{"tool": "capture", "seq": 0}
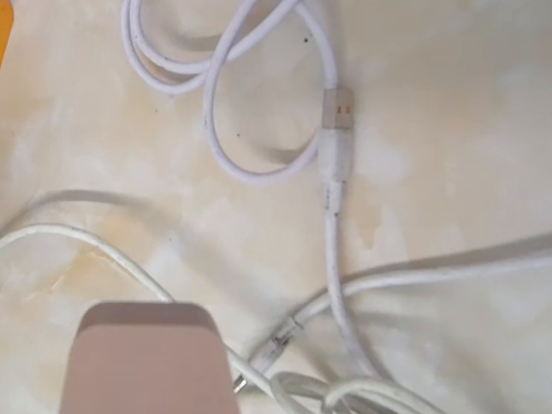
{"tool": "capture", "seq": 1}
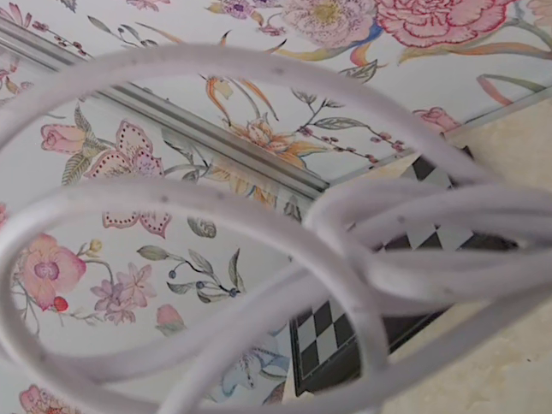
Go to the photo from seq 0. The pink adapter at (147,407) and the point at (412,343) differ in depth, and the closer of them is the pink adapter at (147,407).
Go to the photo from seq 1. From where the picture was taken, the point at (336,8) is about 65.0 centimeters away.
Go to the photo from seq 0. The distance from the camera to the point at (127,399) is 7.7 centimeters.
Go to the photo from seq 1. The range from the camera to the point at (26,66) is 82.9 centimeters.
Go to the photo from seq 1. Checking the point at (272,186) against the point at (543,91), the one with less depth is the point at (543,91).
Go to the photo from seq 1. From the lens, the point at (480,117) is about 77.1 centimeters away.
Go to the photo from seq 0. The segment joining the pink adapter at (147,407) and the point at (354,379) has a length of 13.7 centimeters.
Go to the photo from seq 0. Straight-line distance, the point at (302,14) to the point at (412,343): 10.8 centimeters.
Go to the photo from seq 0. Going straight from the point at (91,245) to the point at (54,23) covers 9.2 centimeters.
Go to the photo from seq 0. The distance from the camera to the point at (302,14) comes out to 19.7 centimeters.
